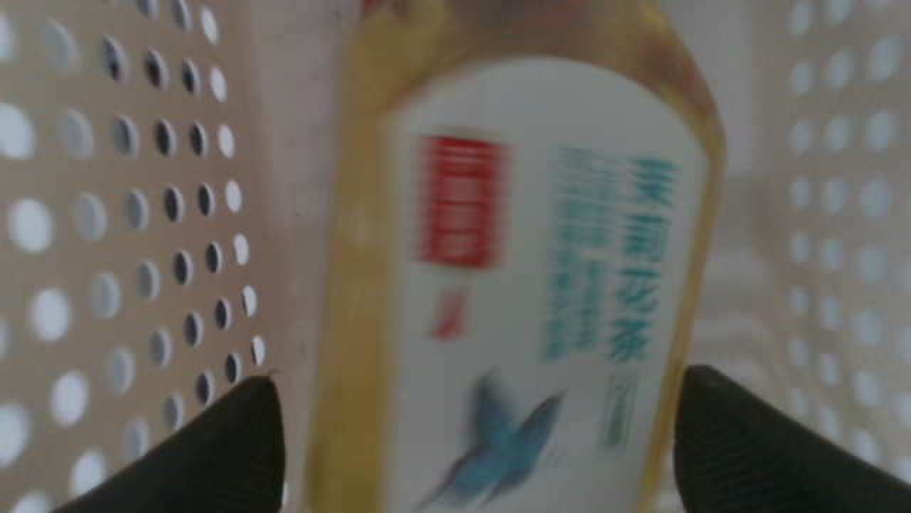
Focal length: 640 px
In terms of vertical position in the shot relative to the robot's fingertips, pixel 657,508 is further down.
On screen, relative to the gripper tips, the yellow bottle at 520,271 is higher.
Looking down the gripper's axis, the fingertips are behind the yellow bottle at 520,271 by 1 cm.
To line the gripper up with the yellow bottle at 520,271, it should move 1 cm right and 3 cm up.
